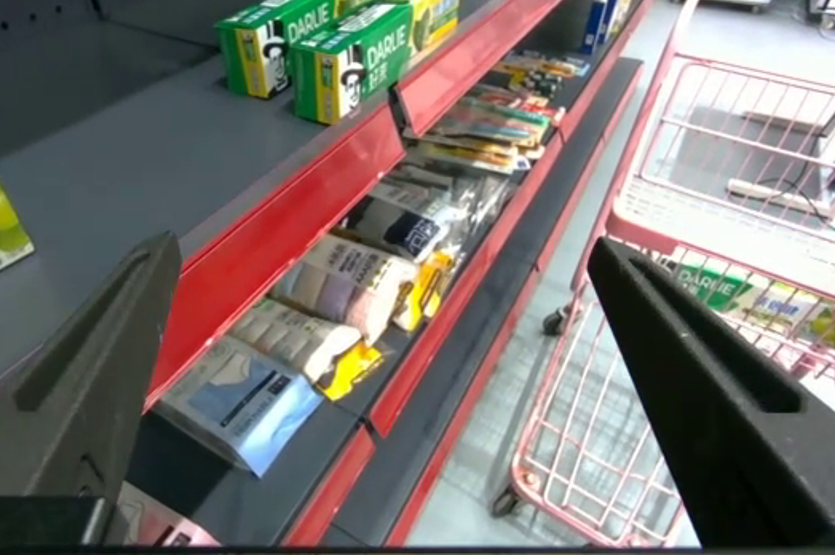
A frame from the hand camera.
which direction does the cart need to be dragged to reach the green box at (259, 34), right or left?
left
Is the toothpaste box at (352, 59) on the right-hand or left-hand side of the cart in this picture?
left
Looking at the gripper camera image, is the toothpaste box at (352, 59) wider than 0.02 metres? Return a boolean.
true
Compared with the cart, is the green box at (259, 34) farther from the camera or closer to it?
closer
